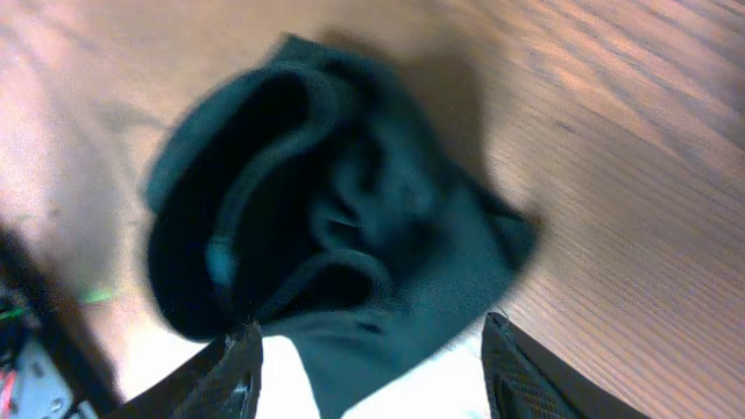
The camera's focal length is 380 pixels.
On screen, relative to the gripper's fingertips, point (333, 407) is lower.
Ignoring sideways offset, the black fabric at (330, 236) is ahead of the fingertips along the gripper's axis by 12 cm.
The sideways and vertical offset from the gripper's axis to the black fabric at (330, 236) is 2 cm left and 3 cm down.
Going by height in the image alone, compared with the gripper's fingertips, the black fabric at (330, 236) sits higher.
